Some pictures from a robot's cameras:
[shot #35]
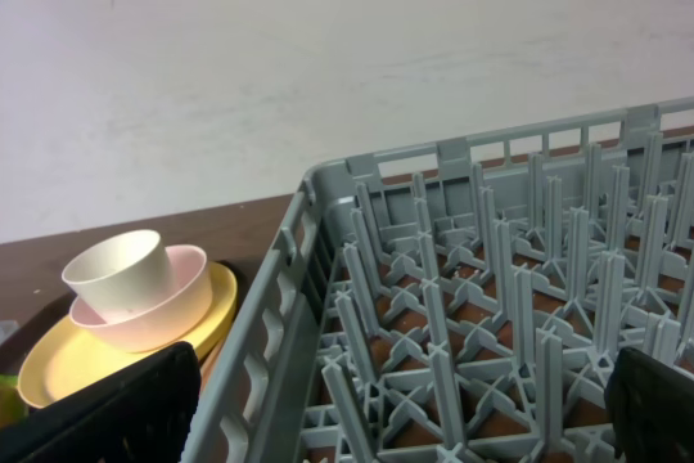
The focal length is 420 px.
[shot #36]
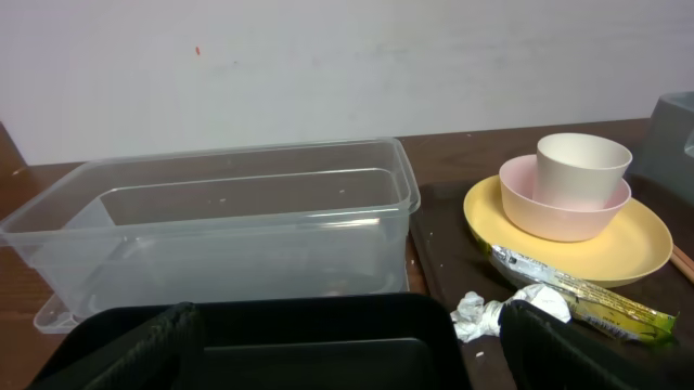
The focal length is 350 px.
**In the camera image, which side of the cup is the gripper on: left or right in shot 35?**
Right.

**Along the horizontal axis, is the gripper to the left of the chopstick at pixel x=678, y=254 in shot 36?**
Yes.

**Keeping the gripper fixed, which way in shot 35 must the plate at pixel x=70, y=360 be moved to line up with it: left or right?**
Right.

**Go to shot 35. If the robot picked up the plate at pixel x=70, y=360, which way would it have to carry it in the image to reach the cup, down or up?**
Up.

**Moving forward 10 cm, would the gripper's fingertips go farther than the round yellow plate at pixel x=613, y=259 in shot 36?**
No.

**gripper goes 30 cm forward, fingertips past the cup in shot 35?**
Yes.

